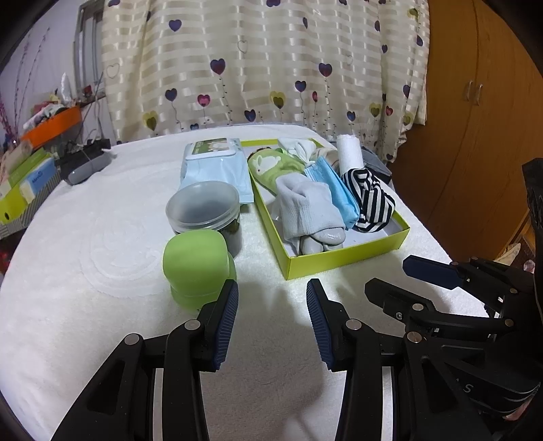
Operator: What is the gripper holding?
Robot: Nothing
Operator: Could you tell me how far apart the spot at pixel <272, 166> and the surface at <223, 142> really are?
Robot: 80mm
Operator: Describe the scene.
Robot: Black robot grippers reach over a white table holding a green container, a clear container with a grey top, a pale blue packet and a yellow-green box of cloths. Behind the table are a heart-patterned curtain and a brown wooden cupboard. Colourful items are stacked on the left.
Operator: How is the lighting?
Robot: The scene is brightly lit, with light coming through the curtain at the back.
